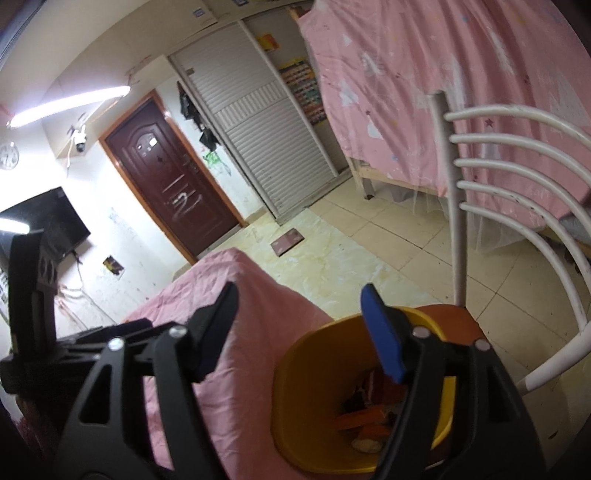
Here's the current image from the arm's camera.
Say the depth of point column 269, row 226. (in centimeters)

It's about 237.7 cm away.

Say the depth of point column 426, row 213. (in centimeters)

It's about 127.8 cm away.

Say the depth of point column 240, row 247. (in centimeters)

It's about 233.5 cm away.

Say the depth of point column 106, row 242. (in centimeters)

It's about 161.2 cm away.

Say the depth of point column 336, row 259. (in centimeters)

It's about 143.2 cm away.

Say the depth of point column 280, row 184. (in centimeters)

It's about 210.3 cm away.

